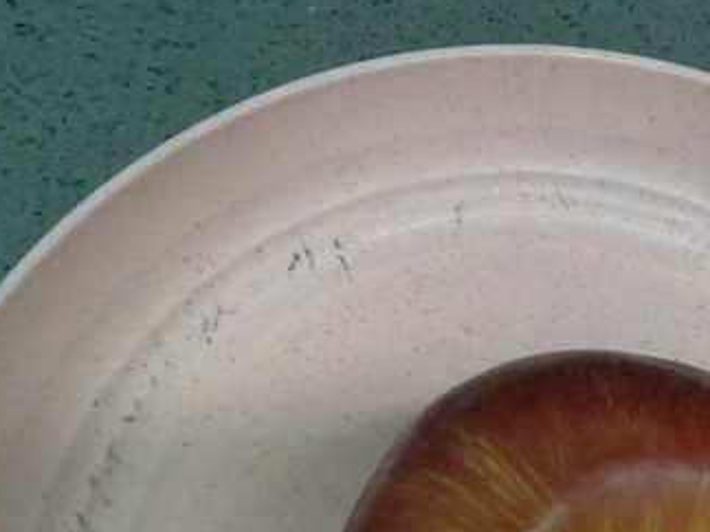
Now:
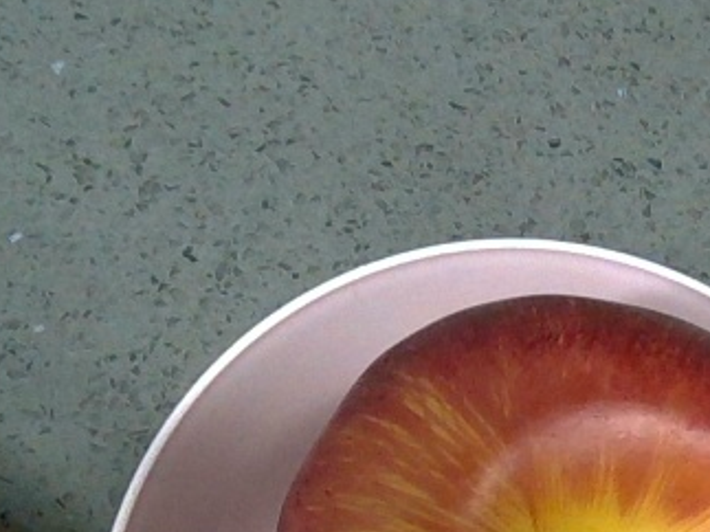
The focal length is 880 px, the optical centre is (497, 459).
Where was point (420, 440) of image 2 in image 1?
moved
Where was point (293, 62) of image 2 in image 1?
out of view
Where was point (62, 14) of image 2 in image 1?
out of view
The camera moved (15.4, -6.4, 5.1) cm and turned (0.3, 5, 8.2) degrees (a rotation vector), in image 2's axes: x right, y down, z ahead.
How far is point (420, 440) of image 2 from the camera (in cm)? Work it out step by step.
Same point in image 1: it moved, so can't triangulate
Depth by eye ≈ 8.8 cm
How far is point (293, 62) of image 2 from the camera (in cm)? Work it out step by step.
Same point in image 1: out of view, so can't triangulate
Depth by eye ≈ 20.6 cm
